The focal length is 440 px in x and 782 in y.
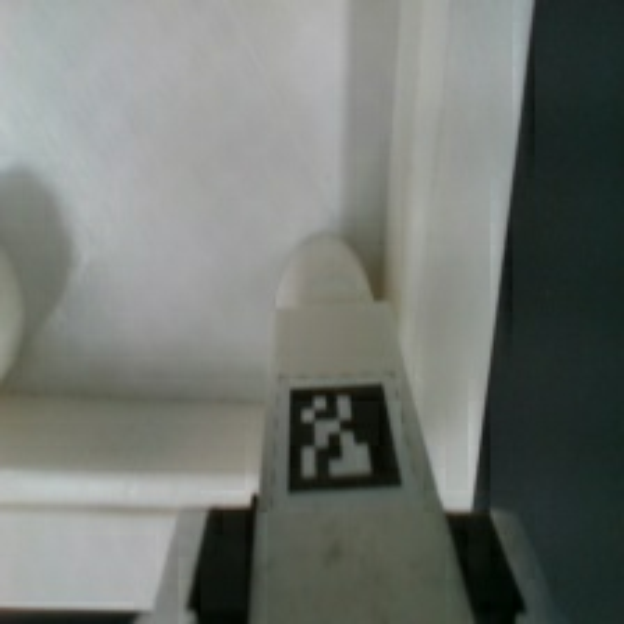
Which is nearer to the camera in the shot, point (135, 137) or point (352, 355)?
point (352, 355)

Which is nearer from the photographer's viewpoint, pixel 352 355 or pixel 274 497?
pixel 274 497

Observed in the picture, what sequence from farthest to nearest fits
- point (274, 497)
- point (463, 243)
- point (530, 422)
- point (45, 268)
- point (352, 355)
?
point (530, 422)
point (45, 268)
point (463, 243)
point (352, 355)
point (274, 497)

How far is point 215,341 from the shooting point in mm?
154

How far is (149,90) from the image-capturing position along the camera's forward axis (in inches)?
5.35

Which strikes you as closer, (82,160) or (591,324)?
(82,160)

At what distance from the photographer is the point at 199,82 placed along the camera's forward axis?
13.6cm

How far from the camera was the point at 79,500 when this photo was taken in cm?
13.5

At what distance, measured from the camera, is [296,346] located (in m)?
0.099

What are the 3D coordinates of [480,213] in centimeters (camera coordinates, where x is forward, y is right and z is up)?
(12.0, 4.5, 1.4)

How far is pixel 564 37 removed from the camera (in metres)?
0.139

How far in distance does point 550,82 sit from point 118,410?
0.156 meters

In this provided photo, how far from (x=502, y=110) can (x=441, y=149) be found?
0.053 feet

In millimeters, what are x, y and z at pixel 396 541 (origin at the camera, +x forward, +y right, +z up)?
(66, 12, -20)

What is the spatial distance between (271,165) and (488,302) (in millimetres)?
70

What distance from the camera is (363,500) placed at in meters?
0.071

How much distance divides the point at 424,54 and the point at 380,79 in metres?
0.028

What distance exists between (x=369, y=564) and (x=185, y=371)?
0.350 feet

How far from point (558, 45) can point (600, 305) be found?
56mm

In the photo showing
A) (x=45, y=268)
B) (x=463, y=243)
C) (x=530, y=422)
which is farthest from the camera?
(x=530, y=422)

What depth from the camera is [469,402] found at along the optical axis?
132mm

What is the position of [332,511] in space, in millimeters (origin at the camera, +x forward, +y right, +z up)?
(70, 3, -18)

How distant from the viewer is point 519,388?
16.5 cm
